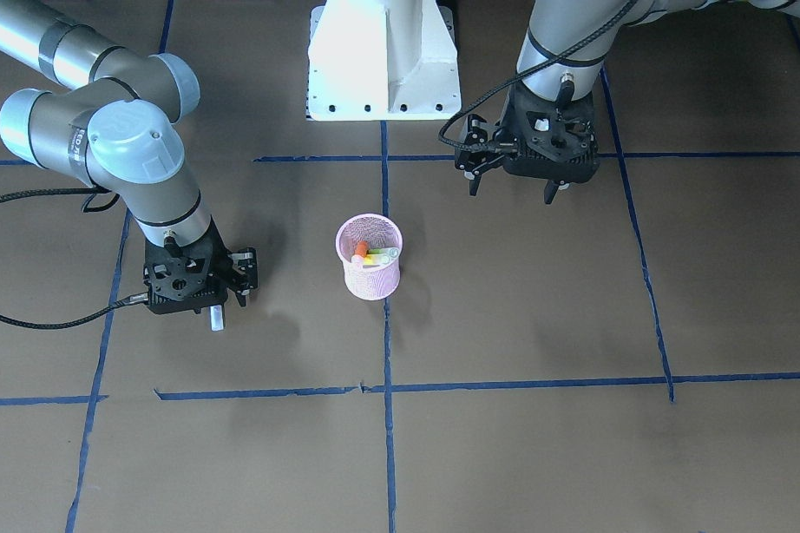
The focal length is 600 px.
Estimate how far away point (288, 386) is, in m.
0.832
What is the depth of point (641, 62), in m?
1.115
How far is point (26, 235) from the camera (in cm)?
90.7
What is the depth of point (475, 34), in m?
1.124
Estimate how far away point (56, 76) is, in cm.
70.9
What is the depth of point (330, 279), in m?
0.905
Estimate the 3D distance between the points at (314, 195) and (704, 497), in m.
0.719
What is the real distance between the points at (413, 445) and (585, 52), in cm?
51.8
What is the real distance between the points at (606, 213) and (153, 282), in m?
0.682
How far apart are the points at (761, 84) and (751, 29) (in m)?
0.141
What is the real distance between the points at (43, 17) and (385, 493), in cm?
69.9
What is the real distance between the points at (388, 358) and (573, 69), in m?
0.462
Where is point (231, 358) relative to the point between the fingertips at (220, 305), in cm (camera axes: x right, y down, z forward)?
1.7, 7.6, -0.7
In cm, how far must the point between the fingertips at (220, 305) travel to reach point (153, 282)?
11.2
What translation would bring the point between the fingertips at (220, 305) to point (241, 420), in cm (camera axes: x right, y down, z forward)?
4.3, 15.7, -4.3
